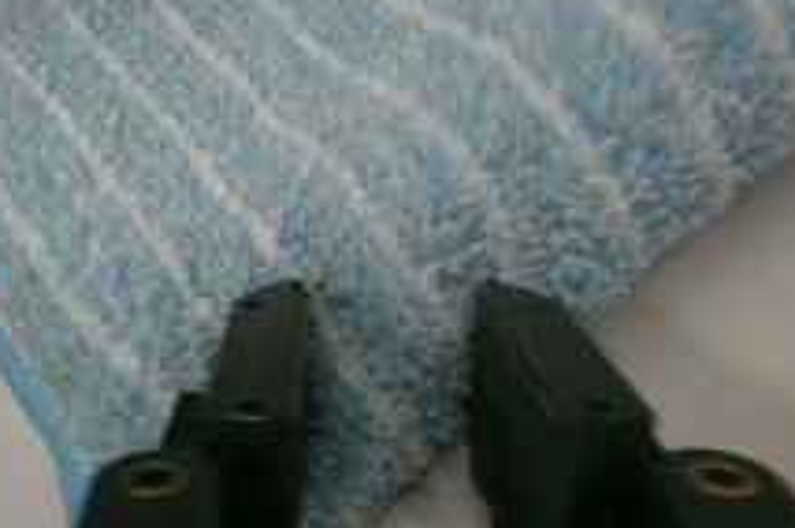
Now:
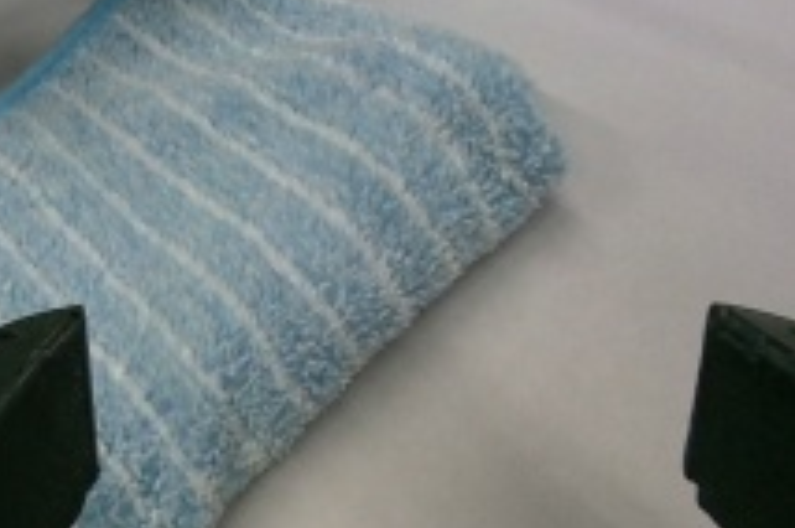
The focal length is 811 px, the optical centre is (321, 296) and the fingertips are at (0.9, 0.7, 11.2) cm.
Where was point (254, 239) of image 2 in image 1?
[496, 58]
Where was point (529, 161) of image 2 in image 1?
out of view
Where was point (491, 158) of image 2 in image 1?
out of view
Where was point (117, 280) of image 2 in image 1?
[274, 117]
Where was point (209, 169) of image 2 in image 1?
out of view
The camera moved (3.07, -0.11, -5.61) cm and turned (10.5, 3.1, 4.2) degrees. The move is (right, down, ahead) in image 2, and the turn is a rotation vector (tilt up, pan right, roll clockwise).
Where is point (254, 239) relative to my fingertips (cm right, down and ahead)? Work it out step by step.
In image 1: (496, 58)
Lens distortion: small
With the camera's turn undone = (496, 58) rotated by (-10.5, -3.1, -4.2) degrees = (433, 204)
Disparity in x = 433 - 254 = 179 px
Pixels from centre = 433 - 321 = 112 px
Depth = (focal length * move right - pixels from centre * move ahead) / disparity = (811 * 3.07 - 112 * (-5.61)) / 179 = (2489.77 - (-628.32)) / 179 = 3118.09 / 179 = 17.4 cm
Right of the camera = (x - centre x) * depth / focal length = (254 - 321) * 17.4 / 811 = -1.4 cm
Down from the camera = (y - centre y) * depth / focal length = (239 - 296) * 17.4 / 811 = -1.2 cm
From the fingertips = (right, down, depth) - fingertips = (-1.4, -1.2, 17.4) - (0.9, 0.7, 11.2) = (-2.3, -1.9, 6.2) cm
Would closing now pinch that exact spot? no
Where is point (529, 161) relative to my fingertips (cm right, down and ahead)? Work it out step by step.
In image 1: out of view, so can't triangulate
Estimated depth ~ 17.4 cm
Right of the camera = (x - centre x) * depth / focal length = (529 - 321) * 17.4 / 811 = 4.5 cm
Down from the camera = (y - centre y) * depth / focal length = (161 - 296) * 17.4 / 811 = -2.9 cm
From the fingertips = (right, down, depth) - fingertips = (4.5, -2.9, 17.4) - (0.9, 0.7, 11.2) = (3.6, -3.6, 6.2) cm
Would closing now pinch that exact spot? no
